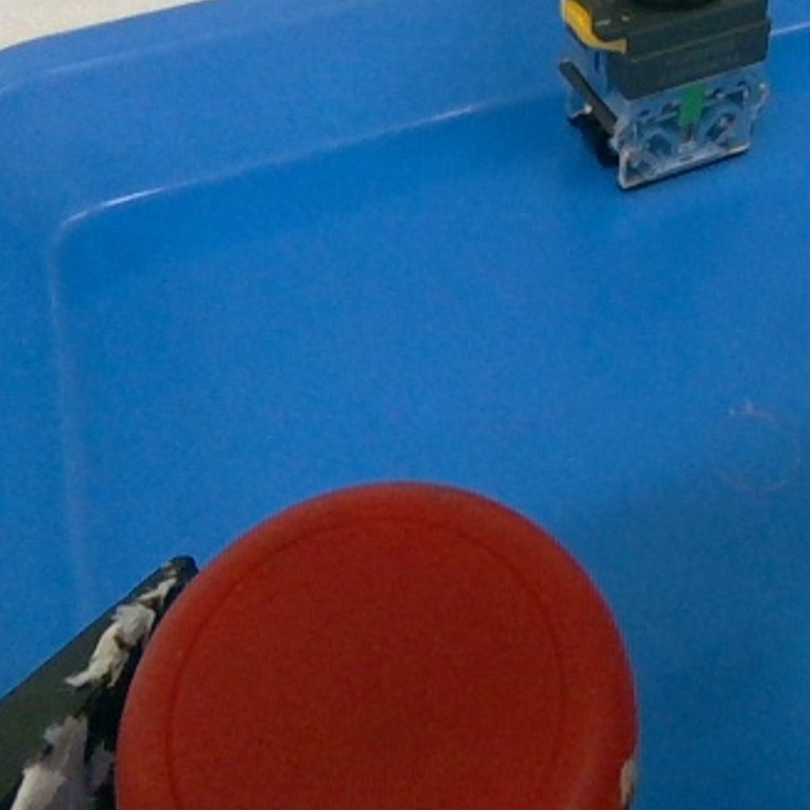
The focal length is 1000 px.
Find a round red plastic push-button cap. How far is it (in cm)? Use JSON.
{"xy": [380, 734], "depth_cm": 6.8}
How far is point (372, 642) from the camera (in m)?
0.072
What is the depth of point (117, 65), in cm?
19.9
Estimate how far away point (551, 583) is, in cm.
7.5
